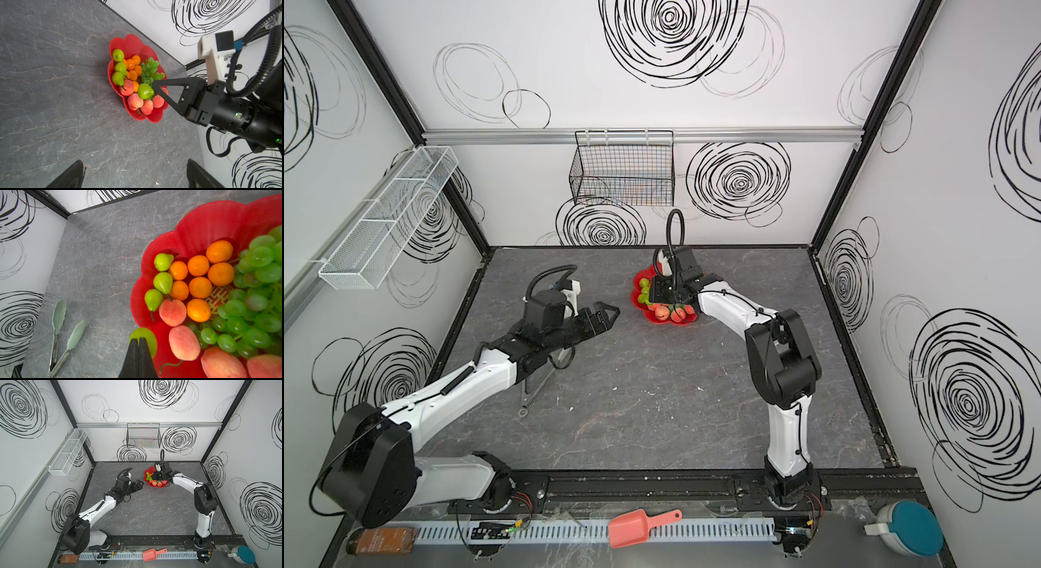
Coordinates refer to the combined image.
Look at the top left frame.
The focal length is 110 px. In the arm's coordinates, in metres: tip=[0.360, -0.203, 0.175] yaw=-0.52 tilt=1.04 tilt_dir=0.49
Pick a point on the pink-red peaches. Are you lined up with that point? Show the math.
Pink-red peaches: pixel (135, 102)
Where the gripper would land if lowered straight down: (74, 154)
Offset right in the picture ≈ 0.114 m
Offset up in the picture ≈ 0.113 m
Picture right, in the arm's axes = (cos(yaw), sin(yaw)) = (cos(-0.52), sin(-0.52)) = (0.868, -0.497)
Picture up, in the arm's axes = (-sin(yaw), cos(yaw)) = (0.497, 0.868)
Move = offset right × picture right + offset up × picture up = 0.114 × (0.868, -0.497) + 0.113 × (0.497, 0.868) = (0.155, 0.041) m
New position = tip + move = (0.360, -0.203) + (0.155, 0.041) = (0.515, -0.162) m
Distance to move = √(0.155² + 0.041²) = 0.160 m
Lined up (within 0.02 m)? 0.160 ≥ 0.02, so no
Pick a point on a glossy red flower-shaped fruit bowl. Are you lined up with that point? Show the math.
Glossy red flower-shaped fruit bowl: pixel (155, 119)
Where the gripper would land if lowered straight down: (74, 154)
Offset right in the picture ≈ 0.193 m
Offset up in the picture ≈ 0.082 m
Picture right, in the arm's axes = (cos(yaw), sin(yaw)) = (cos(-0.52), sin(-0.52)) = (0.868, -0.497)
Picture up, in the arm's axes = (-sin(yaw), cos(yaw)) = (0.497, 0.868)
Move = offset right × picture right + offset up × picture up = 0.193 × (0.868, -0.497) + 0.082 × (0.497, 0.868) = (0.208, -0.025) m
New position = tip + move = (0.360, -0.203) + (0.208, -0.025) = (0.568, -0.228) m
Distance to move = √(0.208² + (-0.025)²) = 0.209 m
Lined up (within 0.02 m)? 0.209 ≥ 0.02, so no
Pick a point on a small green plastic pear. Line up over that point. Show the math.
Small green plastic pear: pixel (145, 91)
Where the gripper would land if lowered straight down: (74, 154)
Offset right in the picture ≈ 0.141 m
Offset up in the picture ≈ 0.146 m
Picture right, in the arm's axes = (cos(yaw), sin(yaw)) = (cos(-0.52), sin(-0.52)) = (0.868, -0.497)
Picture up, in the arm's axes = (-sin(yaw), cos(yaw)) = (0.497, 0.868)
Move = offset right × picture right + offset up × picture up = 0.141 × (0.868, -0.497) + 0.146 × (0.497, 0.868) = (0.195, 0.057) m
New position = tip + move = (0.360, -0.203) + (0.195, 0.057) = (0.555, -0.146) m
Distance to move = √(0.195² + 0.057²) = 0.203 m
Lined up before moving (within 0.02 m)? 0.203 ≥ 0.02, so no
